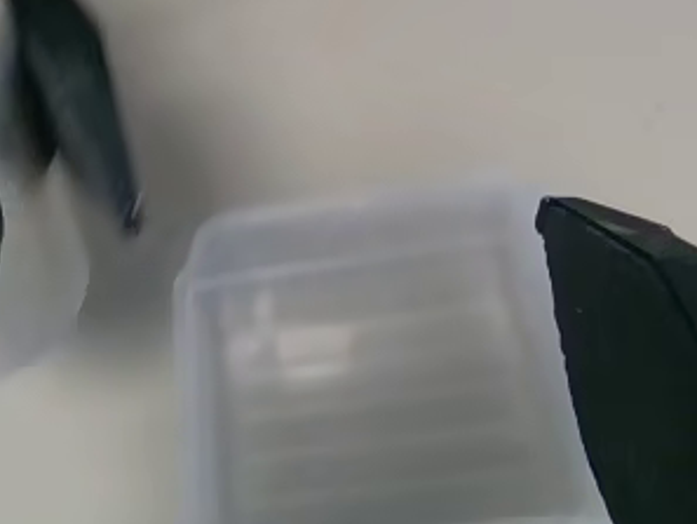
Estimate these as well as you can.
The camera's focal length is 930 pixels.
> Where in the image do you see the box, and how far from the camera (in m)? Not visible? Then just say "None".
(374,379), 0.270m
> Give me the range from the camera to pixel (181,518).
about 0.249m
